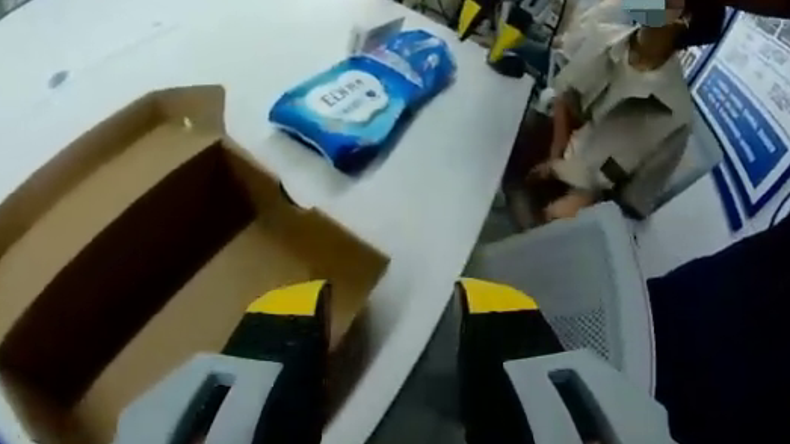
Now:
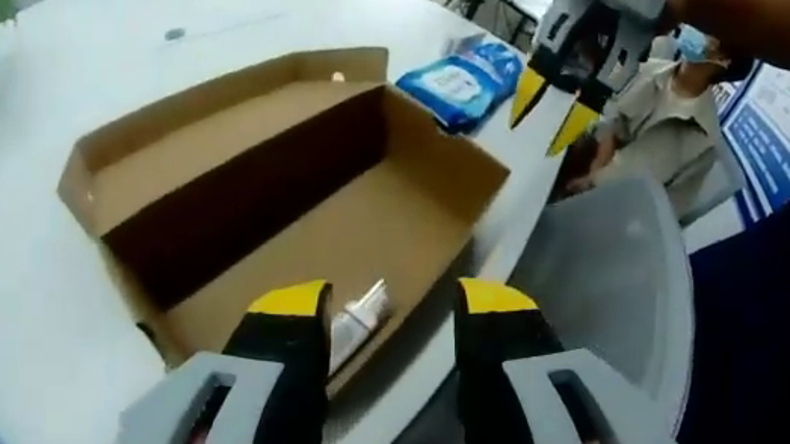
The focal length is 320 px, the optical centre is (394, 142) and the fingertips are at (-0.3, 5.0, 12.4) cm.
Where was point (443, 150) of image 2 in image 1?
[296, 223]
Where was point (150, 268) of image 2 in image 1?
[43, 370]
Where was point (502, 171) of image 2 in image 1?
[374, 254]
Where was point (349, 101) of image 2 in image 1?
[189, 163]
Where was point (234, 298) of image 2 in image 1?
[130, 383]
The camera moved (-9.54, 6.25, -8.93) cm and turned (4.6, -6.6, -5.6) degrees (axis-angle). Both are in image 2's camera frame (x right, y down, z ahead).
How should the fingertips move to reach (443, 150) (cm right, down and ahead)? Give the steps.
Same point in image 1: (296, 223)
Lens distortion: small
Corrected for the turn = (296, 223) rotated by (-4.6, 6.6, 5.6) degrees = (325, 240)
Parallax in x = 325 - 443 = -118 px
Pixels from centre = 325 - 394 = -69 px
Depth = (focal length * move right - pixels from centre * move ahead) / parallax = (320 * (-9.54) - (-69) * (-8.93)) / (-118) = (-3052.8 - 616.17) / (-118) = -3668.97 / (-118) = 31.1 cm
Right of the camera = (x - centre x) * depth / focal length = (443 - 394) * 31.1 / 320 = 4.8 cm
Down from the camera = (y - centre y) * depth / focal length = (150 - 142) * 31.1 / 320 = 0.8 cm
From the fingertips = (right, down, depth) - fingertips = (4.8, 0.8, 31.1) - (-0.3, 5.0, 12.4) = (5.1, -4.2, 18.7) cm
If I closed now, would that point be between the fingertips? no
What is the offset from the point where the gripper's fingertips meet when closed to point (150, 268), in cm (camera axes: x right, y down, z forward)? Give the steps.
Same point in image 1: (43, 370)
Lens distortion: too large to triangulate
Depth by eye ~ 16.8 cm
Right of the camera ~ -17.7 cm
Down from the camera ~ 9.1 cm
From the fingertips = (right, down, depth) - fingertips = (-17.7, 9.1, 16.8) - (-0.3, 5.0, 12.4) = (-17.4, 4.1, 4.4) cm
If I closed now, would that point be between the fingertips? no
